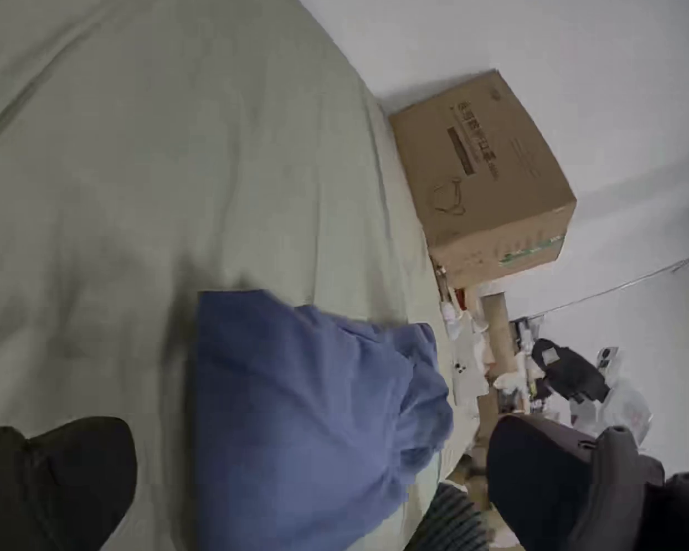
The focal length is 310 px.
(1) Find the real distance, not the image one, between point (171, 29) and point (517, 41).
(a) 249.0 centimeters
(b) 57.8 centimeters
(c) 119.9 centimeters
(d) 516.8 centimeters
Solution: (c)
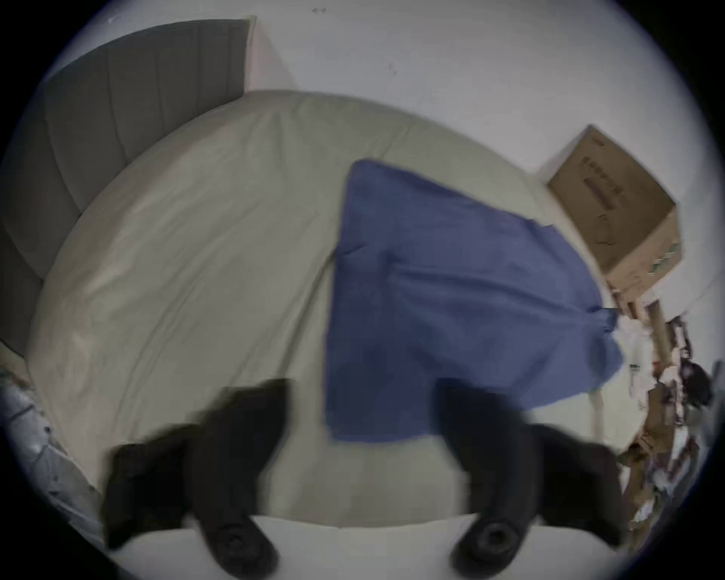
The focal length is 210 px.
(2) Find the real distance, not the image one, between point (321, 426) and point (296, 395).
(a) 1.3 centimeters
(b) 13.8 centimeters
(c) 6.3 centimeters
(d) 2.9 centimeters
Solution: (d)
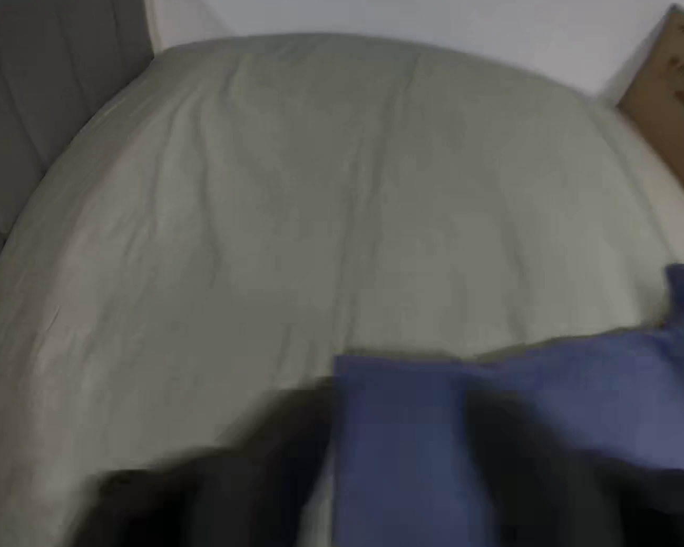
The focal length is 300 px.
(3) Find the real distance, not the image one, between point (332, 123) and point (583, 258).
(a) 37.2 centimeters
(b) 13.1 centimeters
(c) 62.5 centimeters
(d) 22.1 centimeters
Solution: (a)
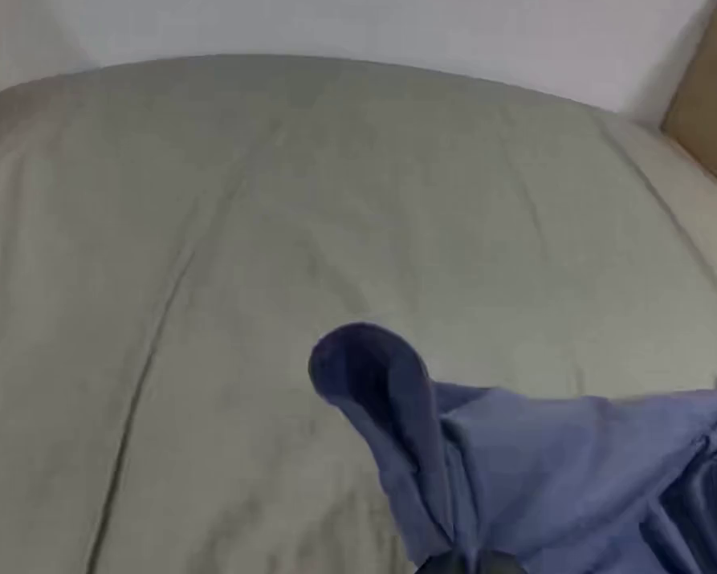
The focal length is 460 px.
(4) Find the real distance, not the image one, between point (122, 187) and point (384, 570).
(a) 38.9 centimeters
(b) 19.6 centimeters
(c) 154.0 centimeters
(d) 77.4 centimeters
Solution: (a)
